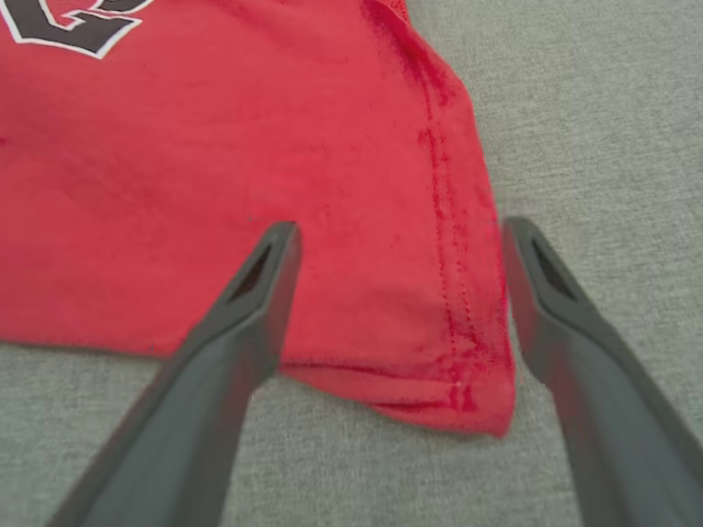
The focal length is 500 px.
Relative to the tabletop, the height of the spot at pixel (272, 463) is 0 inches.
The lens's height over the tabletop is 5 inches.
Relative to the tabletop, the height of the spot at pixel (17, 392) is 0 inches.
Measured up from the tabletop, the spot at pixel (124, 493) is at 3 inches.
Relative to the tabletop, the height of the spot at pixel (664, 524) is 3 inches.
